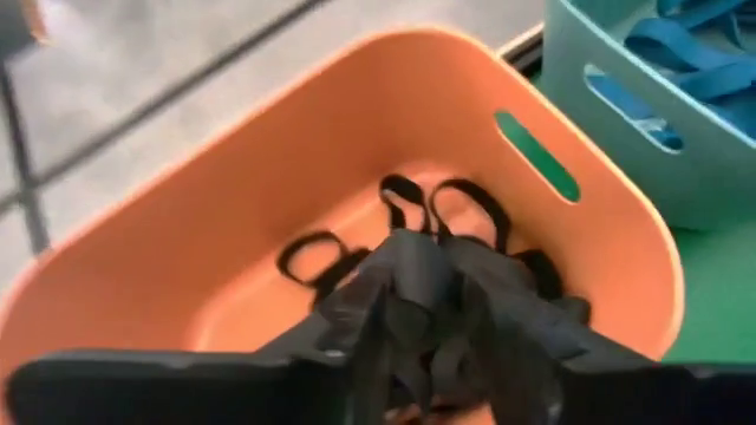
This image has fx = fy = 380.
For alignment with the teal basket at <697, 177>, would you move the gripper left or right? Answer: Right
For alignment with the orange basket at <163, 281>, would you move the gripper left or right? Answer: Left
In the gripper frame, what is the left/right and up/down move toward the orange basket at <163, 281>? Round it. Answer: 15cm left, 7cm down
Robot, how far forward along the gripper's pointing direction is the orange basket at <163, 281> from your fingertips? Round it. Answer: Approx. 12cm
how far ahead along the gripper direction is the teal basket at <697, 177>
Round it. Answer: Approx. 8cm
